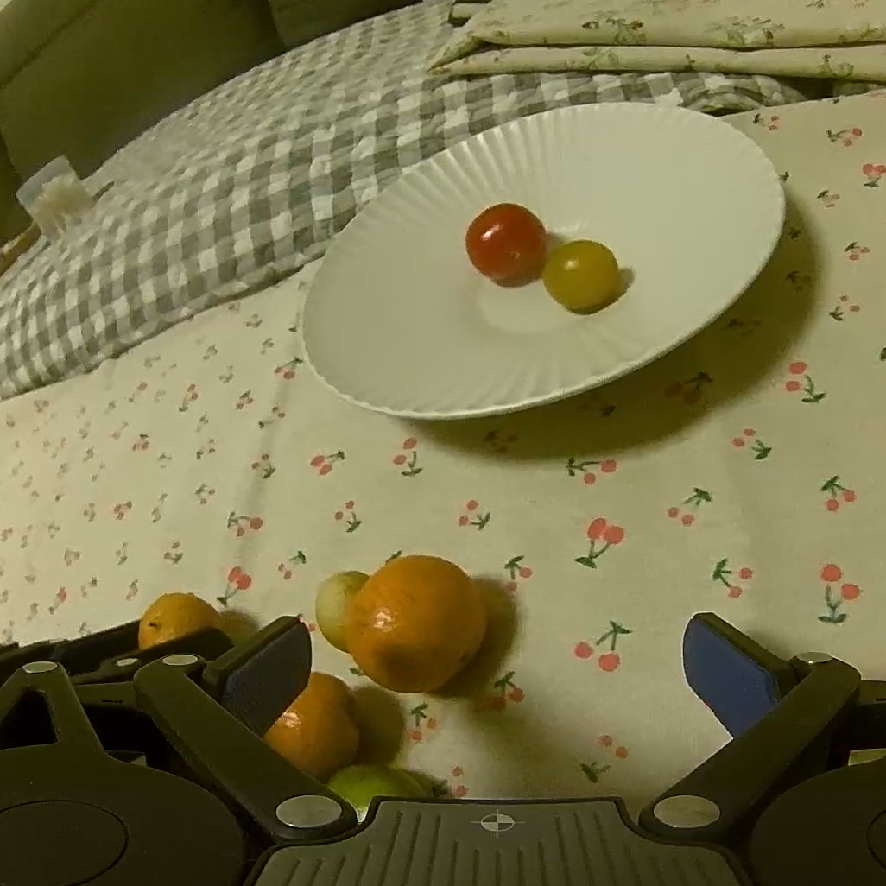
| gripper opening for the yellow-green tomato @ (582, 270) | 31 mm |
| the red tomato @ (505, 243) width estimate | 35 mm |
